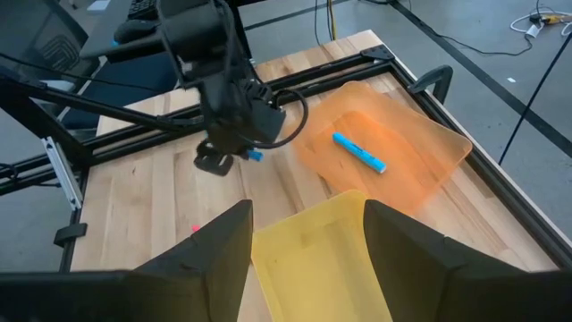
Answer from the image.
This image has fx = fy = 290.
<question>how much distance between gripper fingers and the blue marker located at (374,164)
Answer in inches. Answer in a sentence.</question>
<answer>The fingertips are 16.8 in from the blue marker located at (374,164).</answer>
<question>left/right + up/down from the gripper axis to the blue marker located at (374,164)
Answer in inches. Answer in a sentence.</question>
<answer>Move the gripper 5.9 in to the right and 5.0 in down.</answer>
